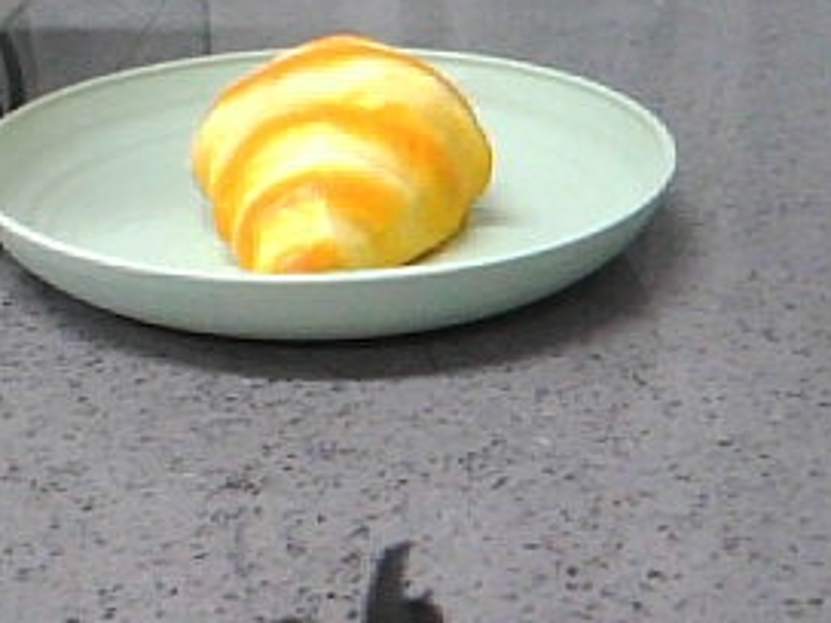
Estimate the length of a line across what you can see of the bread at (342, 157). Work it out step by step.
Physical size: about 7.4 cm
Endpoints: (216, 210), (467, 107)
Size in the image = sqrt((467 - 216)^2 + (210 - 107)^2) = 271 px
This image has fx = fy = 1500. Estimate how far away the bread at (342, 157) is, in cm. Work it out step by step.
Distance = focal length * physical size / size in the image = 1500 * 7.4 / 271 = 41.0 cm
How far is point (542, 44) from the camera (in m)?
0.622
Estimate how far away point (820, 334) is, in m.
0.369
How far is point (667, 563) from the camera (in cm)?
28.3
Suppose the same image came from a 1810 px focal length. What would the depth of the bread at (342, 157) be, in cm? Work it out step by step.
Distance = focal length * physical size / size in the image = 1810 * 7.4 / 271 = 49.4 cm
